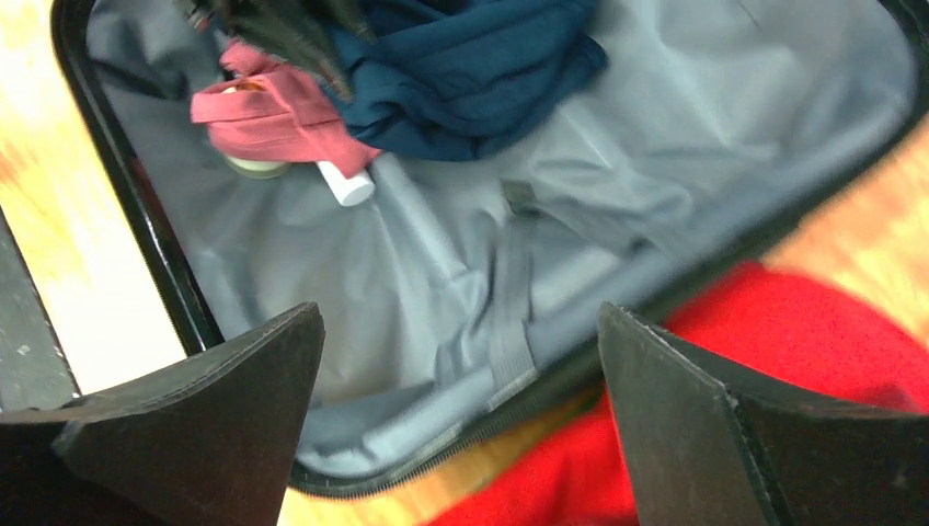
From the camera's view, which way, right or left, would the gripper need to slide to meet the red knit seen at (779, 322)? Right
If a hand at the photo's centre reaches for the red knit, does it go left or right? Right
